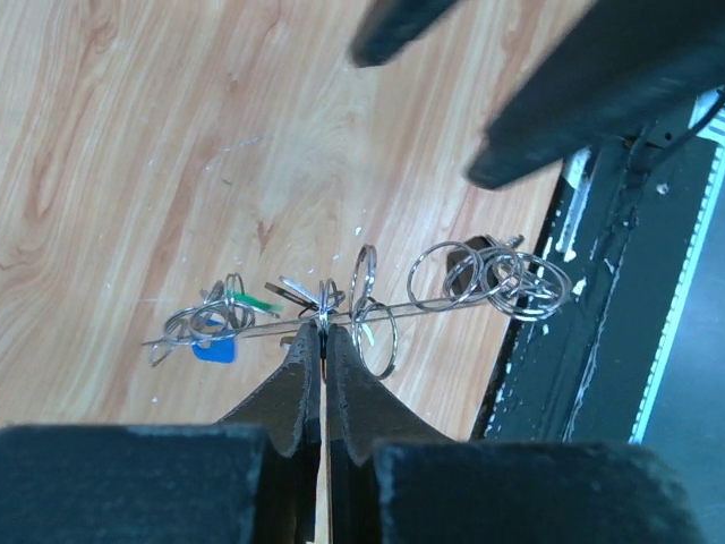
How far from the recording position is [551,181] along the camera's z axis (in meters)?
0.401

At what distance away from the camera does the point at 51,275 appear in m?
0.334

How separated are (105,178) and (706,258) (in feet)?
1.573

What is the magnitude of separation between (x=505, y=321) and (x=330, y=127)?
20.3cm

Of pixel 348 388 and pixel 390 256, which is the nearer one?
pixel 348 388

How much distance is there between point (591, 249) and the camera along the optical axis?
40.6 centimetres

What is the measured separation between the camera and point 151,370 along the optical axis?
0.346 meters

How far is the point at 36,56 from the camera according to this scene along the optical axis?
332mm

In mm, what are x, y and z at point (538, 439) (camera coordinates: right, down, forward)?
(140, 133, 398)

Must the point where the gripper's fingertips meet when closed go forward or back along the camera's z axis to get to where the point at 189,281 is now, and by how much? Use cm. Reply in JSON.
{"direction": "forward", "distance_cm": 20.2}

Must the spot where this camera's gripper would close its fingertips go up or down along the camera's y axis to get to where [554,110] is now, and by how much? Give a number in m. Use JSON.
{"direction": "up", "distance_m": 0.049}

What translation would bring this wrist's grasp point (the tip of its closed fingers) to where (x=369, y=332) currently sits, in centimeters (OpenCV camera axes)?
(1.7, 2.7, 22.5)

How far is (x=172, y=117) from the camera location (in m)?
0.349

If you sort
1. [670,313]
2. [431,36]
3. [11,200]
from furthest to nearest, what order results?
[670,313] → [431,36] → [11,200]

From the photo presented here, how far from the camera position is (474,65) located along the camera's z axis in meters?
0.390

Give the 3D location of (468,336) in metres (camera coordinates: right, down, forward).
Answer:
(0.082, 0.050, 0.388)

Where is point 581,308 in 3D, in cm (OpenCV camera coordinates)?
(17.5, 3.0, 40.4)

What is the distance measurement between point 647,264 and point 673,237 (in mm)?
32

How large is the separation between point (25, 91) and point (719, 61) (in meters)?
0.400

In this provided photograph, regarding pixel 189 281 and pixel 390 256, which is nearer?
pixel 189 281

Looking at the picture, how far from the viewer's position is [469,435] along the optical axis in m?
0.388

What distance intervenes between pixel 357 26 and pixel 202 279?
22.3cm

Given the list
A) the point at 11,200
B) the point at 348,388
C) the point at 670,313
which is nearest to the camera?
the point at 348,388

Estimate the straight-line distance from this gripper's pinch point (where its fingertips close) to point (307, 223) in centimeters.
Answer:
22.6

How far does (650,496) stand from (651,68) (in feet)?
0.232

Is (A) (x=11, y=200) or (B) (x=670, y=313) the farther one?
(B) (x=670, y=313)

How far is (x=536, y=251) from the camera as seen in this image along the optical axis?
401 millimetres
